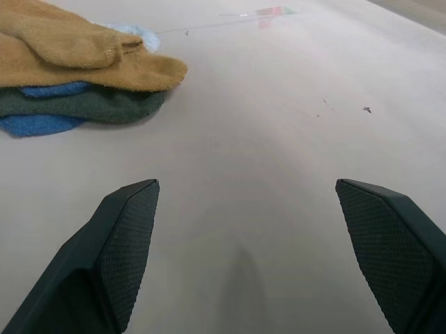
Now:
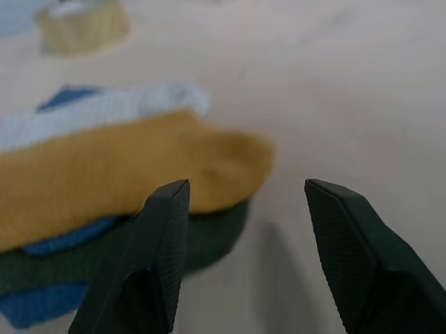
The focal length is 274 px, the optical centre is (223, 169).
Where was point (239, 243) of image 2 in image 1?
[154, 116]
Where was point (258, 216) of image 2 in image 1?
[170, 105]
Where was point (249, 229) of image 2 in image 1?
[162, 110]
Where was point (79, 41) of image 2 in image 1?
out of view
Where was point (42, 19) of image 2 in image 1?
out of view
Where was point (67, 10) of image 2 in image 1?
out of view
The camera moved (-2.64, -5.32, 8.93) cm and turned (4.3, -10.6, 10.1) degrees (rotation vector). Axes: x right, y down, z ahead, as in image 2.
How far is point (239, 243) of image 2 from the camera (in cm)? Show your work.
Same point in image 1: (154, 116)
Lens distortion: small
Without the rotation = (154, 116) rotated by (-4.3, 10.6, -10.1) degrees = (200, 146)
Shift in y = 146 − 243 = -97 px
Pixels from centre = 146 − 169 = -23 px
Depth = (focal length × move down − pixels from centre × move ahead) / shift = (274 × (-5.32) − (-23) × 8.93) / (-97) = (-1457.68 − (-205.39)) / (-97) = -1252.29 / (-97) = 12.9 cm
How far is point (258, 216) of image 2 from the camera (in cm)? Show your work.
Same point in image 1: (170, 105)
Lens distortion: small
Without the rotation = (170, 105) rotated by (-4.3, 10.6, -10.1) degrees = (213, 133)
Shift in y = 133 − 216 = -83 px
Pixels from centre = 133 − 169 = -36 px
Depth = (focal length × move down − pixels from centre × move ahead) / shift = (274 × (-5.32) − (-36) × 8.93) / (-83) = (-1457.68 − (-321.48)) / (-83) = -1136.2 / (-83) = 13.7 cm
